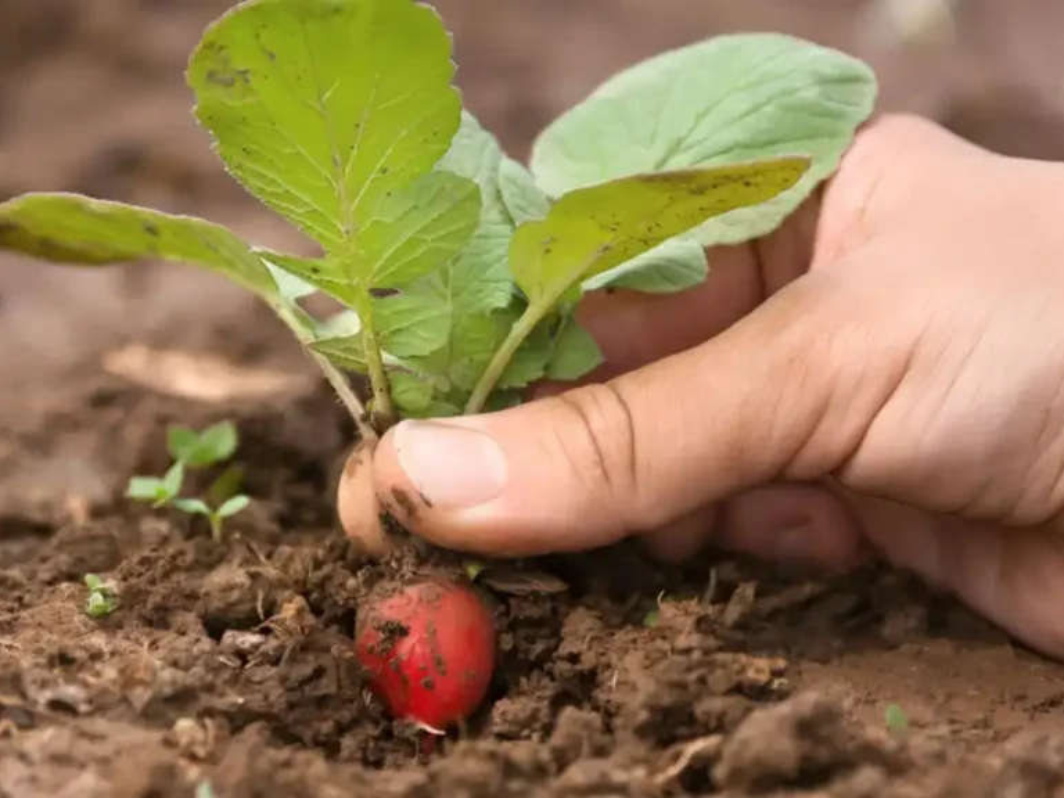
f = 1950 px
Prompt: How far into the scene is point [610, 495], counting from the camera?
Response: It's 0.290 metres away.

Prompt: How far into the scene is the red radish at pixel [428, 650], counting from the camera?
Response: It's 0.281 metres away.

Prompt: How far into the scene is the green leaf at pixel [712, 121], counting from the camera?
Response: It's 0.315 metres away.

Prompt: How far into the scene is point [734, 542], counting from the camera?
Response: It's 0.346 metres away.

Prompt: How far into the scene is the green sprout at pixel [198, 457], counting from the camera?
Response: It's 0.353 metres away.

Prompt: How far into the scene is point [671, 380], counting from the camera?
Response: It's 0.293 metres away.

